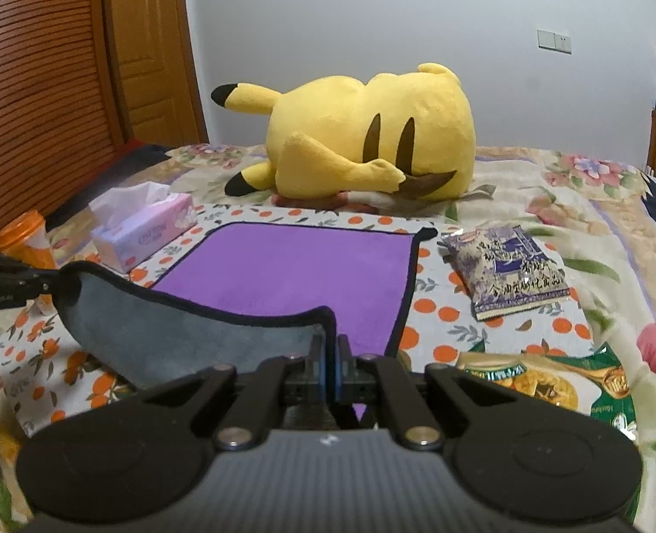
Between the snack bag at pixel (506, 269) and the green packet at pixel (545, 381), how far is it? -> 0.146 meters.
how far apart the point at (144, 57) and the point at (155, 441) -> 1.936 meters.
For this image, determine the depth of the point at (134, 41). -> 1.151 meters.
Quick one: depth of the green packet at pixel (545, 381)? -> 0.158 meters.
